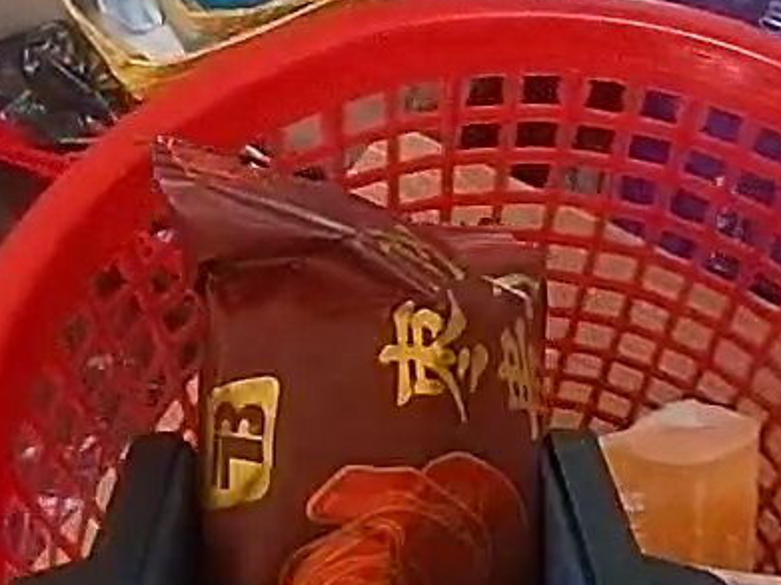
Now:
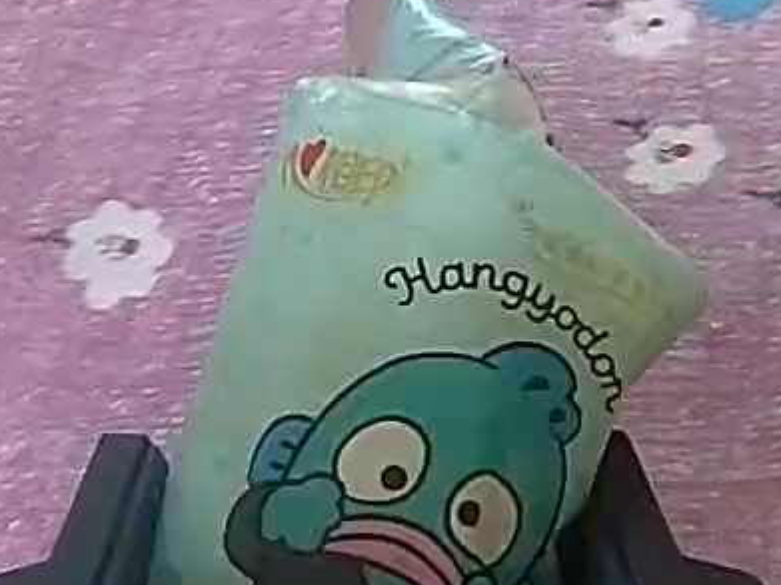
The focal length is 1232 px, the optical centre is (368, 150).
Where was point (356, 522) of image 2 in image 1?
out of view
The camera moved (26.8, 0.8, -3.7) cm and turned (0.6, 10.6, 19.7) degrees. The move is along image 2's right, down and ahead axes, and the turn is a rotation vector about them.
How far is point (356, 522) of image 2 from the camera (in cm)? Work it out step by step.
Match in image 1: out of view, so can't triangulate
Depth by eye ≈ 9.8 cm
